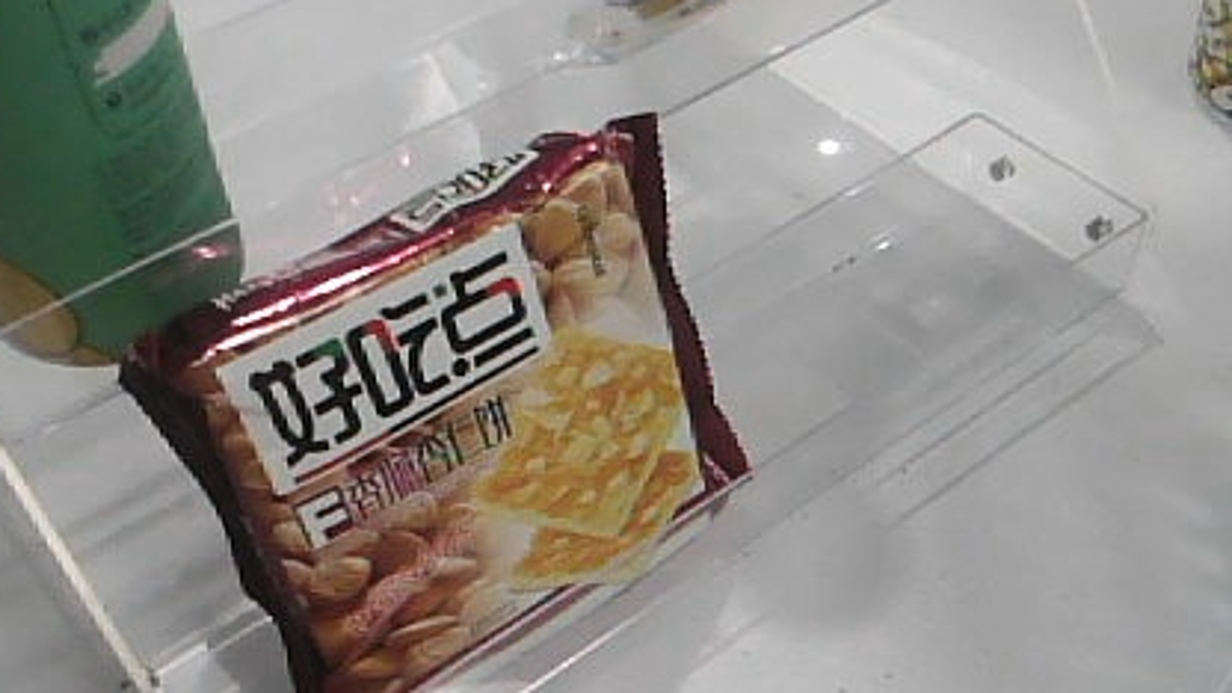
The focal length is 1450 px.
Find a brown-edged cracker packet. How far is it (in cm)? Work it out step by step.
Position in the image: (445, 424)
Edges: (231, 540), (685, 304)
Size in the image = sqrt((685 - 231)^2 + (540 - 304)^2) = 512 px
Actual size: about 13.5 cm
Distance from the camera = focal length * actual size / size in the image = 1450 * 13.5 / 512 = 38.2 cm
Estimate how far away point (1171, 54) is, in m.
0.597
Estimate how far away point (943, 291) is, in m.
0.513
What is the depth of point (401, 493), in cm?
35.8
